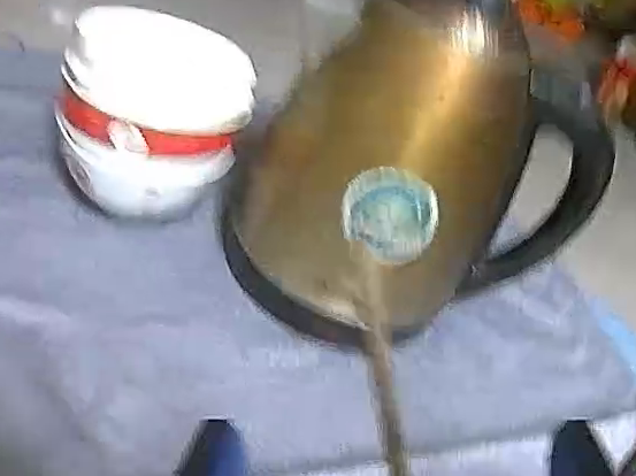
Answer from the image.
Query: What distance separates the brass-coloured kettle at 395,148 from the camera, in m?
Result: 0.377 meters.
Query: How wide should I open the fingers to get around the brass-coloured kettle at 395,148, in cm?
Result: Something like 21.7 centimeters.
